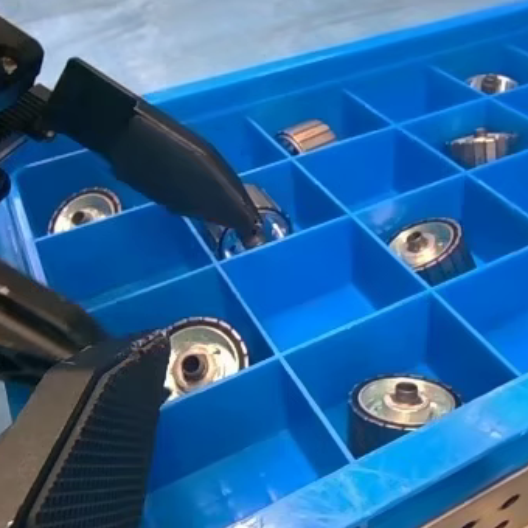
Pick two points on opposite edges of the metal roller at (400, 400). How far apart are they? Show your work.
Actual span ≈ 3.2 cm
Edges: (350, 425), (438, 382)
Span in the image = √((438 − 350)² + (425 − 382)²) = 98 px
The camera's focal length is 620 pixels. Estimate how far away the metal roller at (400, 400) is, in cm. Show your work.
Distance = focal length × actual span / span in the image = 620 × 3.2 / 98 = 20.2 cm
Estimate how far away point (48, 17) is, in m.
0.63
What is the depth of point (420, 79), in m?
0.35
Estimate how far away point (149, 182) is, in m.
0.21
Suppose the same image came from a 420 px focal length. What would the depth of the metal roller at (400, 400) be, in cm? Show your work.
Distance = focal length × actual span / span in the image = 420 × 3.2 / 98 = 13.7 cm
